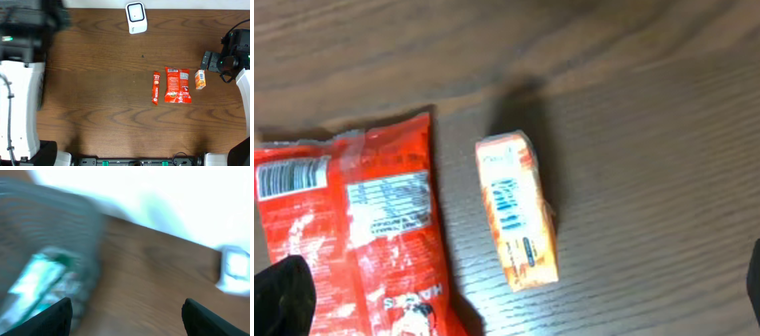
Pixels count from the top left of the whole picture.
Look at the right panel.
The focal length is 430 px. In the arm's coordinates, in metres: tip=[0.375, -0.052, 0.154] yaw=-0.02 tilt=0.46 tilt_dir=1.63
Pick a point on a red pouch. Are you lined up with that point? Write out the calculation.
Red pouch: at (358, 243)
Where the gripper would land: (529, 207)
Offset right in the picture ≈ -0.092 m
Offset up in the picture ≈ -0.025 m
Picture right, in the arm's axes = (cos(yaw), sin(yaw)) = (cos(-0.02), sin(-0.02)) = (1.000, -0.020)
Picture up, in the arm's axes = (-sin(yaw), cos(yaw)) = (0.020, 1.000)
Move = offset right · picture right + offset up · picture up = -0.092 · (1.000, -0.020) + (-0.025) · (0.020, 1.000) = (-0.092, -0.023) m
Target = tip + move = (0.375, -0.052) + (-0.092, -0.023) = (0.283, -0.075) m
Length of the move = √((-0.092)² + (-0.023)²) = 0.095 m
Lined up (within 0.02 m)? 0.095 ≥ 0.02, so no
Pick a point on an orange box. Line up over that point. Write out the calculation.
Orange box: at (519, 228)
Where the gripper would land: (529, 207)
Offset right in the picture ≈ -0.005 m
Offset up in the picture ≈ -0.011 m
Picture right, in the arm's axes = (cos(yaw), sin(yaw)) = (cos(-0.02), sin(-0.02)) = (1.000, -0.020)
Picture up, in the arm's axes = (-sin(yaw), cos(yaw)) = (0.020, 1.000)
Move = offset right · picture right + offset up · picture up = -0.005 · (1.000, -0.020) + (-0.011) · (0.020, 1.000) = (-0.005, -0.011) m
Target = tip + move = (0.375, -0.052) + (-0.005, -0.011) = (0.370, -0.063) m
Length of the move = √((-0.005)² + (-0.011)²) = 0.012 m
Lined up before moving (within 0.02 m)? 0.012 < 0.02, so yes
